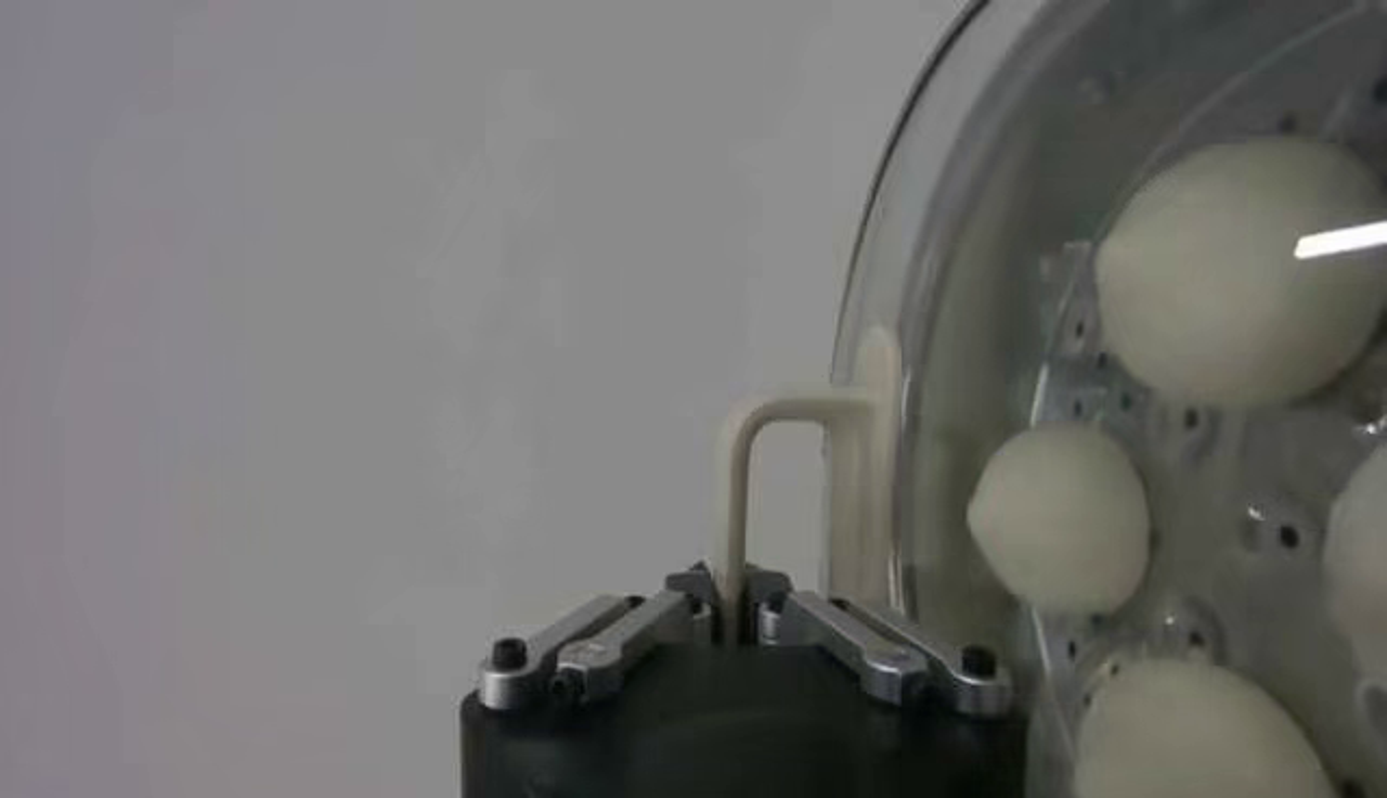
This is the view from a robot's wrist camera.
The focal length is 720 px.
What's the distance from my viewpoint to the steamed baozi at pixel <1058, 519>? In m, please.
Roughly 0.268 m.
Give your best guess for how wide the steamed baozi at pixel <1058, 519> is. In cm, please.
That'd be about 6.6 cm.
